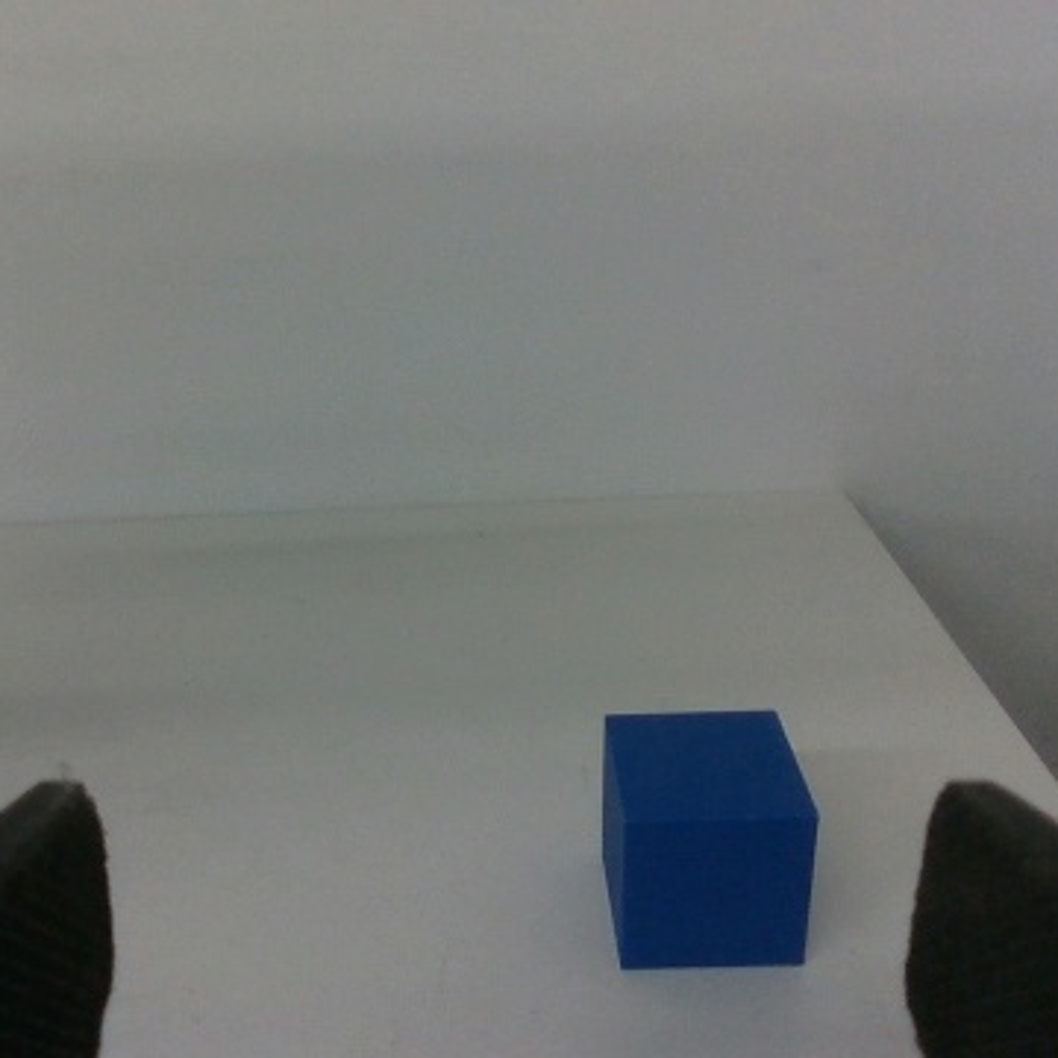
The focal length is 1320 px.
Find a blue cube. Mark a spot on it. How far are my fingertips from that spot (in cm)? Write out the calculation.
Where the fingertips would meet: at (503, 894), depth ≈ 11.9 cm
Blue cube: at (706, 839), depth ≈ 34.1 cm
Ahead = object depth - fingertip depth = 34.1 - 11.9 = 22.2 cm
Right of the fingertips ≈ 6.6 cm
Down from the fingertips ≈ 4.6 cm
Total distance = sqrt(ahead^2 + right^2 + down^2) = sqrt(22.2^2 + 6.6^2 + 4.6^2) = 23.6 cm
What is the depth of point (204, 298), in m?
0.61
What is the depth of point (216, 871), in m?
0.41
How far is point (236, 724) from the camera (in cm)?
48.7
